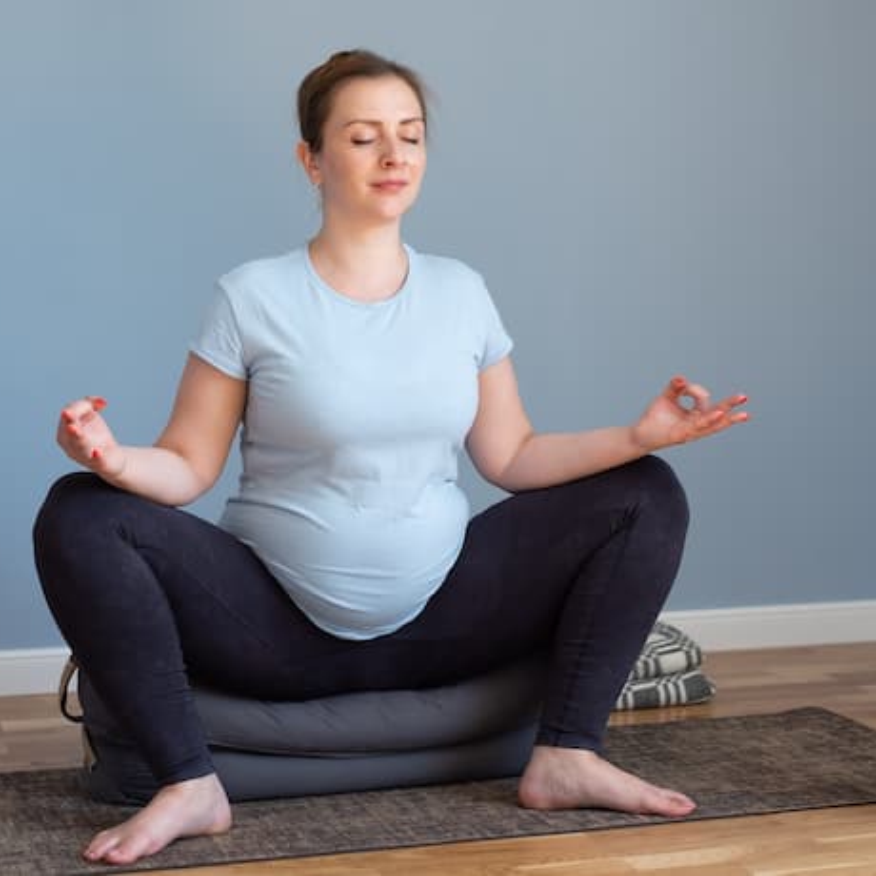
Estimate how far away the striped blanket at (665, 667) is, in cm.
335.4
